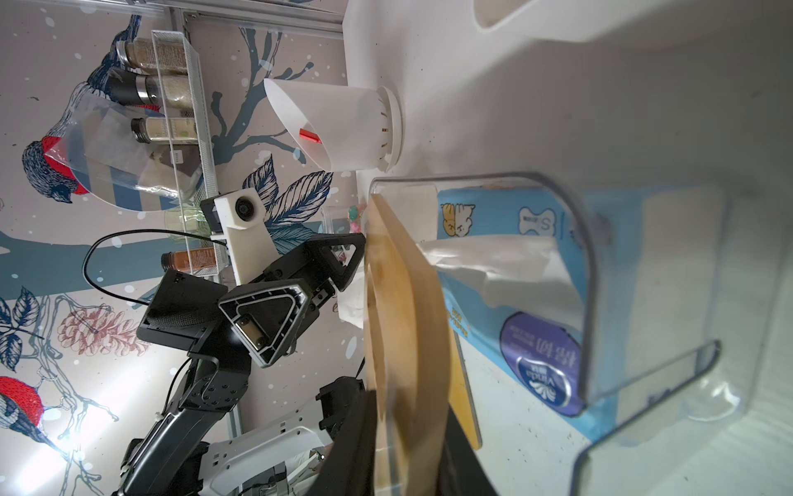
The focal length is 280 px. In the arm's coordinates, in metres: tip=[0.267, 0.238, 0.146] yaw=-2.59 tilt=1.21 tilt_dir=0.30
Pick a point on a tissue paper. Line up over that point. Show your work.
Tissue paper: at (535, 344)
Where the gripper would land: (560, 355)
Error right in the image ≈ -0.012 m
Error up in the image ≈ -0.001 m
Image right, in the arm's axes = (cos(yaw), sin(yaw)) = (cos(-2.59), sin(-2.59)) = (-0.852, -0.524)
Image up, in the arm's axes = (-sin(yaw), cos(yaw)) = (0.524, -0.852)
Move = error right × image right + error up × image up = -0.012 × (-0.852, -0.524) + (-0.001) × (0.524, -0.852) = (0.010, 0.007) m
Target = tip + move = (0.267, 0.238) + (0.010, 0.007) = (0.277, 0.245) m
Distance to move = √(0.010² + 0.007²) = 0.012 m
Lined up already (within 0.02 m)? 0.012 < 0.02, so yes
